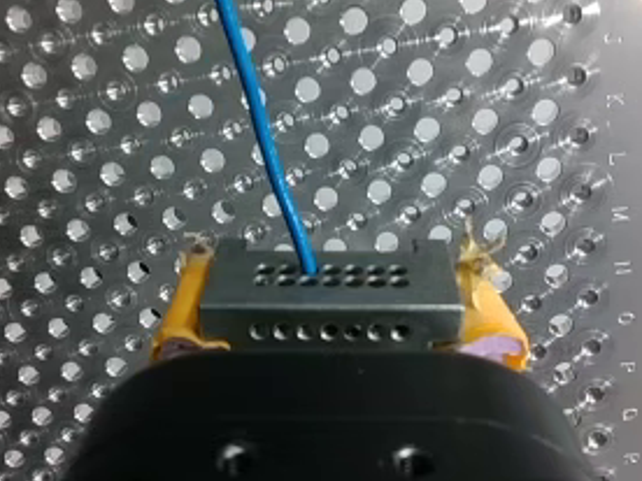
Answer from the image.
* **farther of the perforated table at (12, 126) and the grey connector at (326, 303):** the perforated table
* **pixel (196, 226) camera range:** 0.269 m
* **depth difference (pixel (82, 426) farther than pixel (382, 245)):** 0.043 m
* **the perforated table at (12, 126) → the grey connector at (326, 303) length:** 0.198 m
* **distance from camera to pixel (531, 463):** 0.075 m
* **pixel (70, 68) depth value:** 0.256 m
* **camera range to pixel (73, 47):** 0.254 m
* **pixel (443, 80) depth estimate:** 0.240 m
